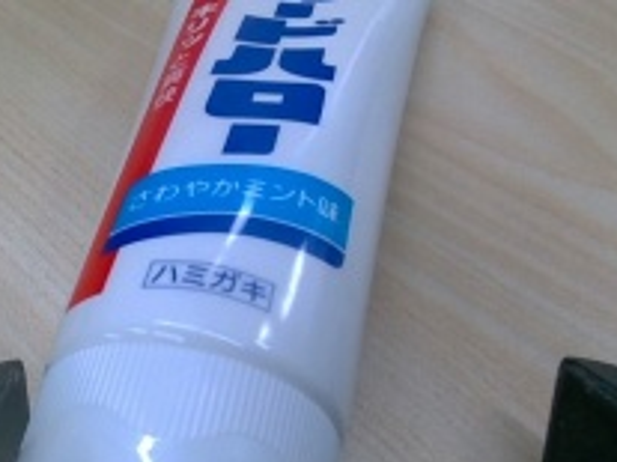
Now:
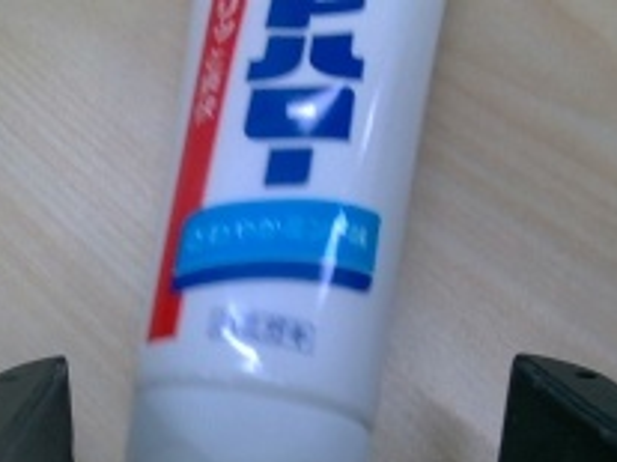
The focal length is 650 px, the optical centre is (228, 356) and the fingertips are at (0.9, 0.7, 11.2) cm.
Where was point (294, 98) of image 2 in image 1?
[261, 89]
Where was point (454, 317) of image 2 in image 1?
[435, 358]
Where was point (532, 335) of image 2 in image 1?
[522, 379]
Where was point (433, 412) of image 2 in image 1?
out of view
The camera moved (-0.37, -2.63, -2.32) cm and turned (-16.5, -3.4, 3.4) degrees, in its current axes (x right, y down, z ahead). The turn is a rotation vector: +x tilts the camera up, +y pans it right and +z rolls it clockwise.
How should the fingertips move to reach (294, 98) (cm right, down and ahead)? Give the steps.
Match in image 1: (261, 89)
Lens distortion: small
Corrected for the turn = (261, 89) rotated by (16.5, 3.4, -3.4) degrees = (285, -172)
Parallax in y = -172 - 98 = -270 px
Pixels from centre = -172 - 356 = -528 px
Depth = (focal length * move down - pixels from centre * move ahead) / parallax = (650 * (-2.63) - (-528) * (-2.32)) / (-270) = (-1709.5 - 1224.96) / (-270) = -2934.46 / (-270) = 10.9 cm
Right of the camera = (x - centre x) * depth / focal length = (294 - 228) * 10.9 / 650 = 1.1 cm
Down from the camera = (y - centre y) * depth / focal length = (98 - 356) * 10.9 / 650 = -4.3 cm
Offset = (right, down, depth) - fingertips = (1.1, -4.3, 10.9) - (0.9, 0.7, 11.2) = (0.2, -5.0, -0.3) cm
Between the fingers? no
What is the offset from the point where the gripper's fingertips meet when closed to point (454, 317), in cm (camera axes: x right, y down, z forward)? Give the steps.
Match in image 1: (435, 358)
Lens distortion: small
Corrected for the turn = (435, 358) rotated by (16.5, 3.4, -3.4) degrees = (483, 149)
Parallax in y = 149 - 317 = -168 px
Pixels from centre = 149 - 356 = -207 px
Depth = (focal length * move down - pixels from centre * move ahead) / parallax = (650 * (-2.63) - (-207) * (-2.32)) / (-168) = (-1709.5 - 480.24) / (-168) = -2189.74 / (-168) = 13.0 cm
Right of the camera = (x - centre x) * depth / focal length = (454 - 228) * 13.0 / 650 = 4.5 cm
Down from the camera = (y - centre y) * depth / focal length = (317 - 356) * 13.0 / 650 = -0.8 cm
Offset = (right, down, depth) - fingertips = (4.5, -0.8, 13.0) - (0.9, 0.7, 11.2) = (3.6, -1.5, 1.8) cm
Between the fingers? no
